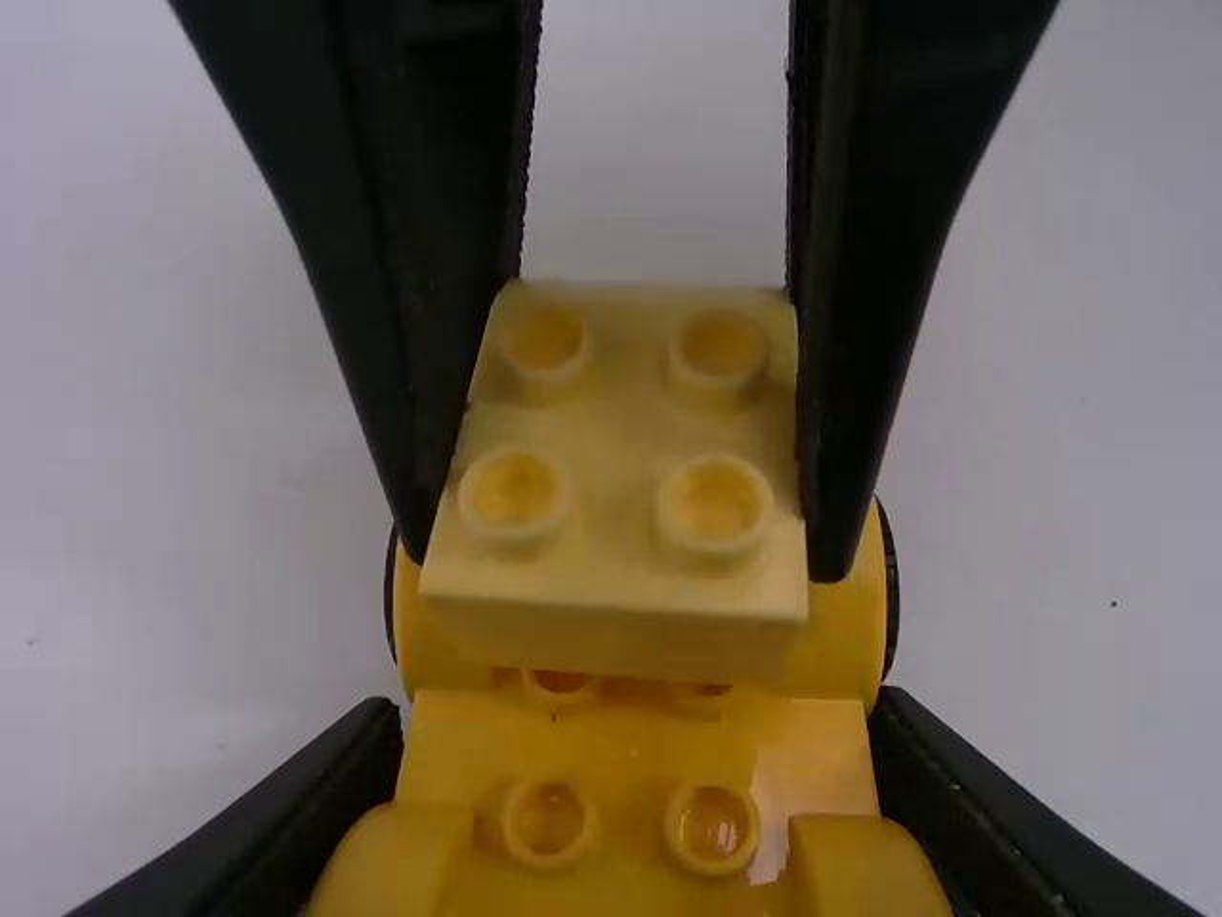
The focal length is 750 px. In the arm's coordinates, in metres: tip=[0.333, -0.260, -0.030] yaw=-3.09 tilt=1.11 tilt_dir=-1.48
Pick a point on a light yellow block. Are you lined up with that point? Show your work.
Light yellow block: at (554, 568)
Spot straight below the gripper: (631, 736)
Error right in the image ≈ -0.004 m
Error up in the image ≈ 0.003 m
Image right, in the arm's axes = (cos(yaw), sin(yaw)) = (cos(-3.09), sin(-3.09)) = (-0.999, -0.052)
Image up, in the arm's axes = (-sin(yaw), cos(yaw)) = (0.052, -0.999)
Move = error right × image right + error up × image up = -0.004 × (-0.999, -0.052) + 0.003 × (0.052, -0.999) = (0.004, -0.003) m
Goal = tip + move = (0.333, -0.260) + (0.004, -0.003) = (0.337, -0.263) m
Distance to move = √(0.004² + (-0.003)²) = 0.005 m
Lined up (within 0.02 m)? 0.005 < 0.02, so yes
